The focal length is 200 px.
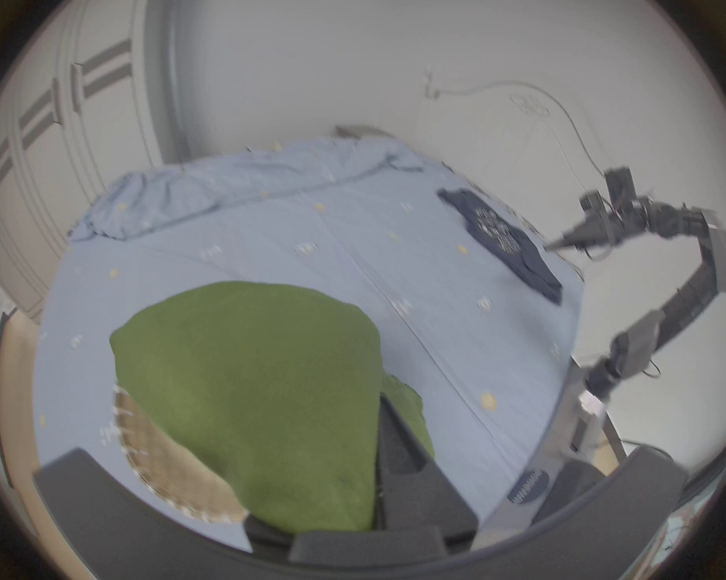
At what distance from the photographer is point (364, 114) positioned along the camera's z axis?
1424mm

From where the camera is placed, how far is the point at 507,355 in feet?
1.246

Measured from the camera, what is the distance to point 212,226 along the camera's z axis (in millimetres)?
452

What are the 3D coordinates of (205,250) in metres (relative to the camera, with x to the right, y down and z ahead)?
(-0.375, -0.095, 0.402)

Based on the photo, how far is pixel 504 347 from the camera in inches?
15.40

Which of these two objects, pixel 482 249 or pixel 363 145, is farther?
pixel 363 145

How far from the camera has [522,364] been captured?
37.0cm

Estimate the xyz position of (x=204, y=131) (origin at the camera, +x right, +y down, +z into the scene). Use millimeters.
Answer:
(-1043, -1053, 900)

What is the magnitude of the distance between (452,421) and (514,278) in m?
0.498

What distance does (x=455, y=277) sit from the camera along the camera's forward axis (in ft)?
1.629

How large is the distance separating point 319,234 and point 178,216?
430 millimetres

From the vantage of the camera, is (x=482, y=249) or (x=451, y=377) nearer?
(x=451, y=377)

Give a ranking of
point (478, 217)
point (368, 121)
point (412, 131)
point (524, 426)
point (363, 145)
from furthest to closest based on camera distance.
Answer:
point (368, 121), point (412, 131), point (363, 145), point (478, 217), point (524, 426)

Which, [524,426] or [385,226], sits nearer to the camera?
[524,426]

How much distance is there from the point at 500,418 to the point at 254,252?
611 mm

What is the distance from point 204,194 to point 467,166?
1.324 meters

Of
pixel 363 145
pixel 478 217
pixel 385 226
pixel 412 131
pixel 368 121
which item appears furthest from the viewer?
pixel 368 121

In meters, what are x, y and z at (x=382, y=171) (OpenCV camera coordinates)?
(0.093, -0.544, 0.853)

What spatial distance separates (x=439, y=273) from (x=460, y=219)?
1.172 ft

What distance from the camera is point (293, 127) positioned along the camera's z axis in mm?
1238

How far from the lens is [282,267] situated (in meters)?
0.413

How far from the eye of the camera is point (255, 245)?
438 millimetres

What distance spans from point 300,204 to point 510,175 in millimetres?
1072
